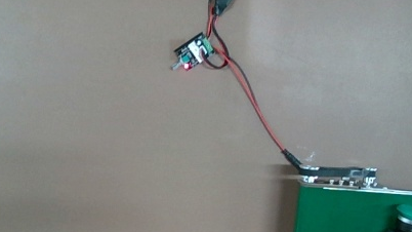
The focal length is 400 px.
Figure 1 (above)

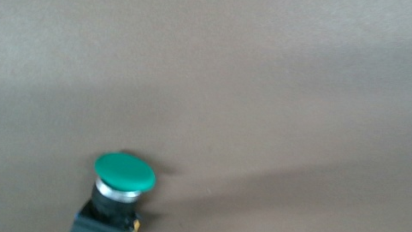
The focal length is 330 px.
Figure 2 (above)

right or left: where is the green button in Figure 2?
left
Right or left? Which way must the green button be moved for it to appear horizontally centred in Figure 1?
left
